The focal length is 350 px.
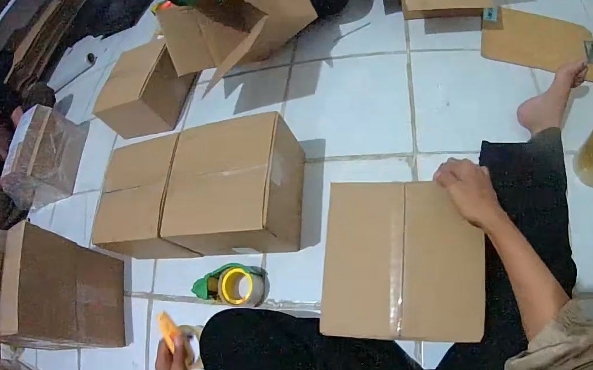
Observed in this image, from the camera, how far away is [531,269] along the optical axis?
12.71 inches

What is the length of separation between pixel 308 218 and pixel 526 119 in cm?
51.1

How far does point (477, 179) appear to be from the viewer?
0.417 metres

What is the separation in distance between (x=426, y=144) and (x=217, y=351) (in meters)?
0.569

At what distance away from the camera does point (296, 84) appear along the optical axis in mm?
895

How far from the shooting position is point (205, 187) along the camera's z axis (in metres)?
0.626

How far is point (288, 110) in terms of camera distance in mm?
866

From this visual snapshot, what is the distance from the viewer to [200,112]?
953 mm

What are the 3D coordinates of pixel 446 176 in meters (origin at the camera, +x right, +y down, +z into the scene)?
(0.194, -0.014, 0.433)

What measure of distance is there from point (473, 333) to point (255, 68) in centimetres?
83.7

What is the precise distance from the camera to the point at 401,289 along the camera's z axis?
1.445 feet

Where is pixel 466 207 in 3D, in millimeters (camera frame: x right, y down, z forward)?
(205, 24, 395)

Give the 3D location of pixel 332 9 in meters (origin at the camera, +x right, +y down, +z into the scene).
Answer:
(0.083, -0.535, 0.977)

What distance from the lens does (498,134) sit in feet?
2.162

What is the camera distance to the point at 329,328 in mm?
457
